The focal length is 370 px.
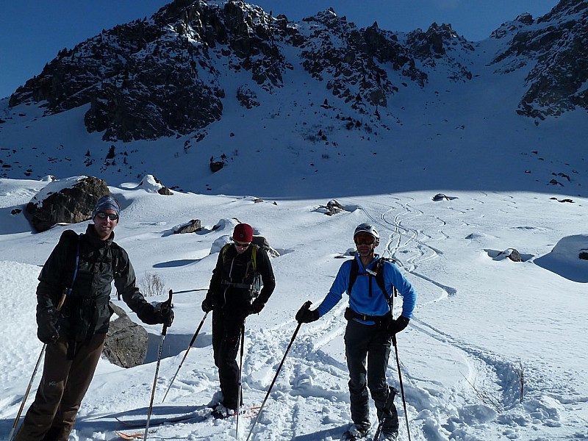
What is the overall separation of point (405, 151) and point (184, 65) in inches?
1397

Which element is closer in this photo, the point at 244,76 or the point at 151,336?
the point at 151,336

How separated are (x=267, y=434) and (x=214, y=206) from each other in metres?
19.9

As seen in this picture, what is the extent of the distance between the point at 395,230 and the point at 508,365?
15.7m

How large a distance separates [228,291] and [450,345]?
13.2ft

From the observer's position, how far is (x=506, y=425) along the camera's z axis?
11.9 ft

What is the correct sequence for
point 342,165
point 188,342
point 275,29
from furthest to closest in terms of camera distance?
1. point 275,29
2. point 342,165
3. point 188,342

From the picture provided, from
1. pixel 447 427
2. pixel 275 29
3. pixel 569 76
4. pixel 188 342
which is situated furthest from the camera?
pixel 275 29

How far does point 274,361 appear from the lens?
5434mm

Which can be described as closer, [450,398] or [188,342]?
[450,398]

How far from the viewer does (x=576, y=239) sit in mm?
13930

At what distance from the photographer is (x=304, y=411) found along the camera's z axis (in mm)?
4090

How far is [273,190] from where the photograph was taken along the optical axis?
3419cm

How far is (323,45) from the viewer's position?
221 ft

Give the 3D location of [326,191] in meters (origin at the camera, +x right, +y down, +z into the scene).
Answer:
(2.91, -2.58, 33.00)

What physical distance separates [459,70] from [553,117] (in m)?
25.1

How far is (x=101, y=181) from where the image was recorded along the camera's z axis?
20.0 m

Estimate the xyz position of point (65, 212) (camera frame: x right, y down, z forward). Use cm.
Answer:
(-1124, -42, 1828)

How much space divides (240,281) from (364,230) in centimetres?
142

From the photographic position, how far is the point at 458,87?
68938 mm

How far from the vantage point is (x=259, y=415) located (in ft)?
11.5

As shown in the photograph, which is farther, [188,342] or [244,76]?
[244,76]

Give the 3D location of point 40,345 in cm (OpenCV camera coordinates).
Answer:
(-311, 153, 456)
